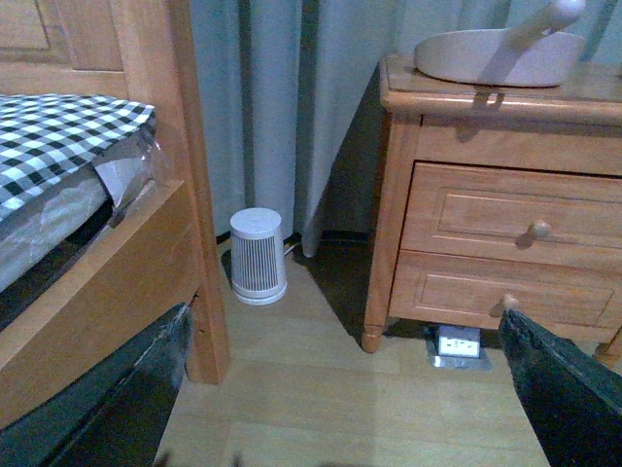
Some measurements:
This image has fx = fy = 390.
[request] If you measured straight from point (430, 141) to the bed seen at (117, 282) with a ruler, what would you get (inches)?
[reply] approx. 15.9 inches
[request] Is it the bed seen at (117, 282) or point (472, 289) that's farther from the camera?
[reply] point (472, 289)
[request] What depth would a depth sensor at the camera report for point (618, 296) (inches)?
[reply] approx. 22.4 inches
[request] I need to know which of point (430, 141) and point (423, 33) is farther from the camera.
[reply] point (423, 33)
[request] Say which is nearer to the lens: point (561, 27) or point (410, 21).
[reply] point (561, 27)
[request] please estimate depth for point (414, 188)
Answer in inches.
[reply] approx. 21.3 inches
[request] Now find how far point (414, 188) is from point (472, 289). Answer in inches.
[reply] approx. 8.0 inches
